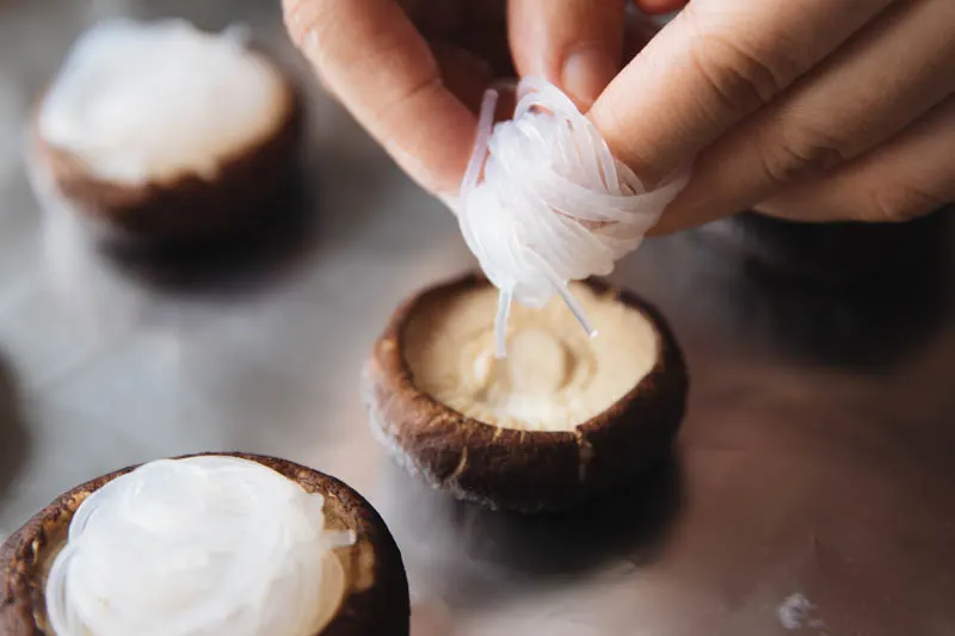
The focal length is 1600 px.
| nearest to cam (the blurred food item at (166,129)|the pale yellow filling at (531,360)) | The pale yellow filling |
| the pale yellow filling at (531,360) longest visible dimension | 4.0 cm |
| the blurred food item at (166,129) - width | 5.0 cm |
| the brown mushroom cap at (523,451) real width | 4.7 cm |
